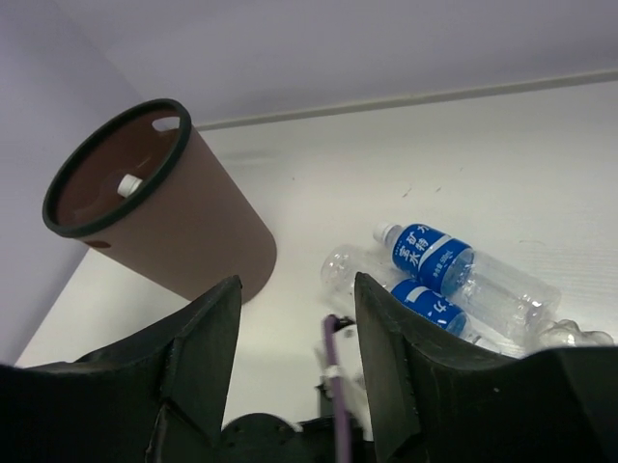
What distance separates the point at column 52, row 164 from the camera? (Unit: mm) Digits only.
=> 749
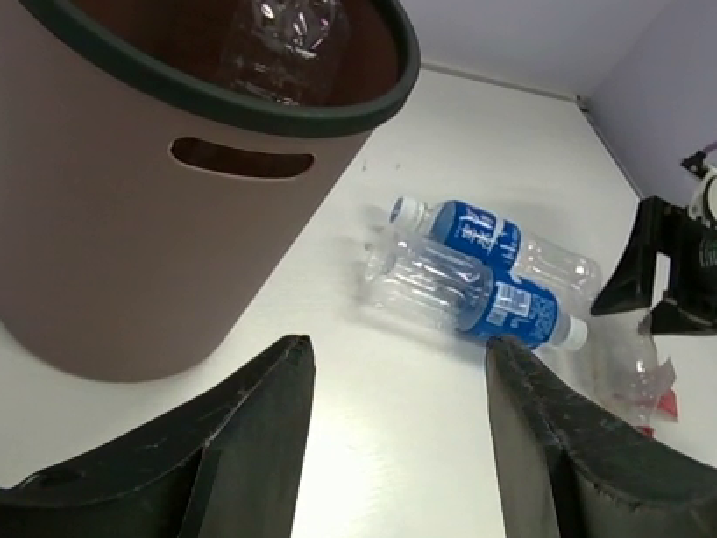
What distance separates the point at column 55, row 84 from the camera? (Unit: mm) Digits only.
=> 272
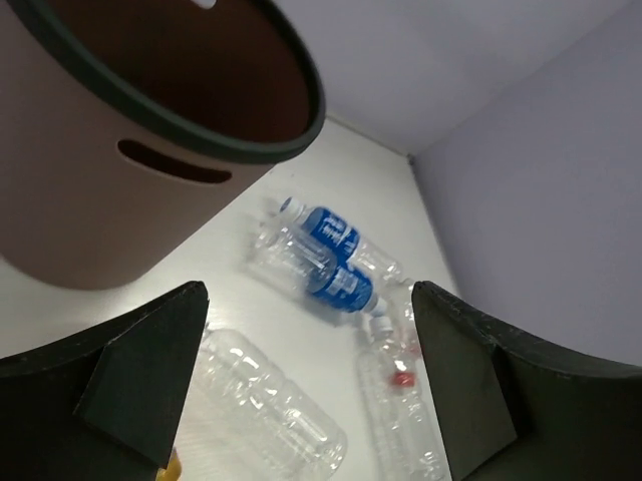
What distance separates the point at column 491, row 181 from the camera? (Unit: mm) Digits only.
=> 895
